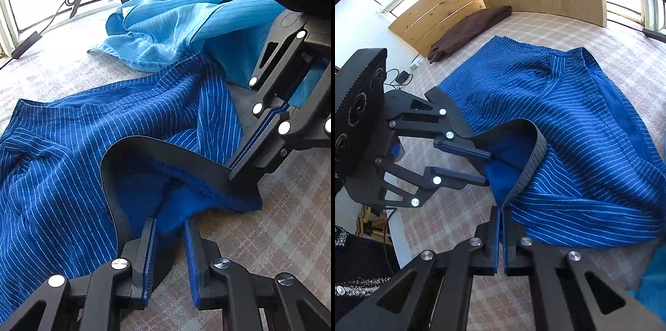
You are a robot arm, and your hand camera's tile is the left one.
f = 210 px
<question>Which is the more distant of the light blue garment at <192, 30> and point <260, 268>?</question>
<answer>The light blue garment at <192, 30></answer>
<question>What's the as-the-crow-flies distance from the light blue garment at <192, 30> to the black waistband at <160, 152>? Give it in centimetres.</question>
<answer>14.3 cm</answer>
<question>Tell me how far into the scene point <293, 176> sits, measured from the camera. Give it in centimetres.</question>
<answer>17.3 cm</answer>
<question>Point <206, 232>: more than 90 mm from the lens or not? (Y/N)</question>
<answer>Y</answer>
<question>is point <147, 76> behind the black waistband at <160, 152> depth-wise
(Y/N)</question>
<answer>Y</answer>
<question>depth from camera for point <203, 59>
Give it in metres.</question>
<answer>0.207 m</answer>
